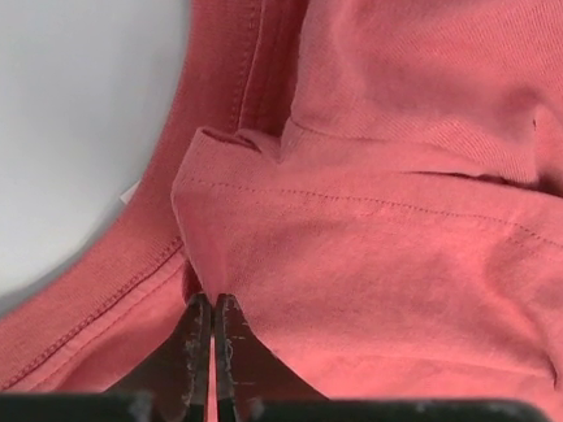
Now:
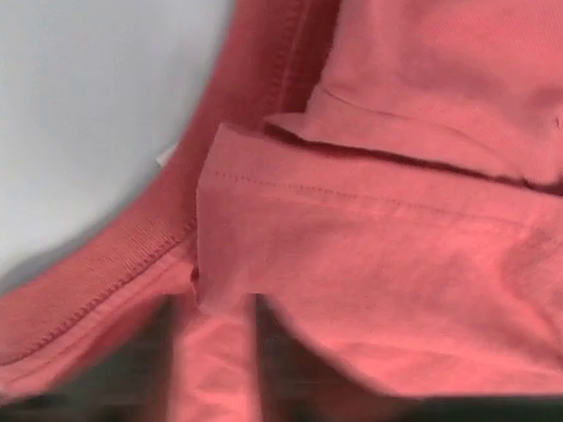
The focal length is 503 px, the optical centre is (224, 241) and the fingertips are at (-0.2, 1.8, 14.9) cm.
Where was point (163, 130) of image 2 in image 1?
[126, 169]
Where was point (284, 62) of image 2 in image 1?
[240, 101]
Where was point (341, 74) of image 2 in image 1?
[310, 104]
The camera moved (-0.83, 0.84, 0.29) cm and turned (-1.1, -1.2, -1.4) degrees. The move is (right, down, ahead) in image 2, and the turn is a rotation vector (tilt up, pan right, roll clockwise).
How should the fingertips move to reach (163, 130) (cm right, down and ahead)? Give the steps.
In image 1: (126, 169)
Lens distortion: small
With the camera's turn undone = (126, 169) rotated by (1.1, 1.2, 1.4) degrees = (139, 157)
Parallax in y = 157 − 130 = 27 px
Pixels from centre = 157 − 241 = -84 px
Depth = (focal length × move down − pixels from centre × move ahead) ÷ parallax = (503 × 0.84 − (-84) × 0.29) ÷ 27 = (422.52 − (-24.36)) ÷ 27 = 446.88 ÷ 27 = 16.6 cm
Right of the camera = (x − centre x) × depth ÷ focal length = (163 − 224) × 16.6 ÷ 503 = -2.0 cm
Down from the camera = (y − centre y) × depth ÷ focal length = (130 − 241) × 16.6 ÷ 503 = -3.7 cm
Offset = (right, down, depth) − fingertips = (-2.0, -3.7, 16.6) − (-0.2, 1.8, 14.9) = (-1.8, -5.5, 1.7) cm
Is that point where the fingertips would close? no
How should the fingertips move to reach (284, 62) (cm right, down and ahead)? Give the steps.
In image 1: (240, 101)
Lens distortion: small
With the camera's turn undone = (240, 101) rotated by (1.1, 1.2, 1.4) degrees = (254, 91)
Parallax in x = 254 − 284 = -30 px
Pixels from centre = 254 − 224 = 30 px
Depth = (focal length × move right − pixels from centre × move ahead) ÷ parallax = (503 × (-0.83) − 30 × 0.29) ÷ (-30) = (-417.49 − 8.7) ÷ (-30) = -426.19 ÷ (-30) = 14.2 cm
Right of the camera = (x − centre x) × depth ÷ focal length = (284 − 224) × 14.2 ÷ 503 = 1.7 cm
Down from the camera = (y − centre y) × depth ÷ focal length = (62 − 241) × 14.2 ÷ 503 = -5.1 cm
Offset = (right, down, depth) − fingertips = (1.7, -5.1, 14.2) − (-0.2, 1.8, 14.9) = (1.9, -6.9, -0.7) cm
Is that point where the fingertips would close? no
